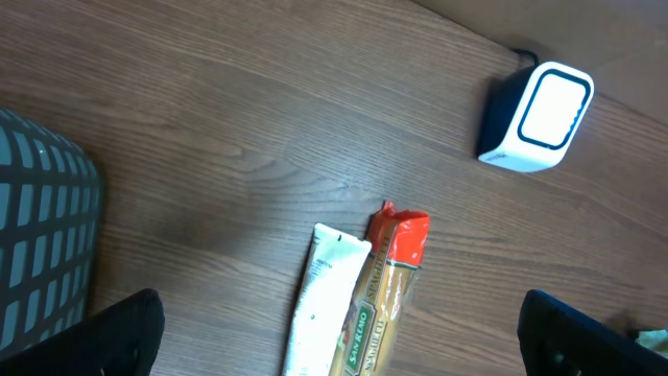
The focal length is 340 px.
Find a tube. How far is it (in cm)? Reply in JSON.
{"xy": [339, 252], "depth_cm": 38.7}
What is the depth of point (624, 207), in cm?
51.7
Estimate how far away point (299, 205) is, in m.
0.402
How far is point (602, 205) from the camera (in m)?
0.507
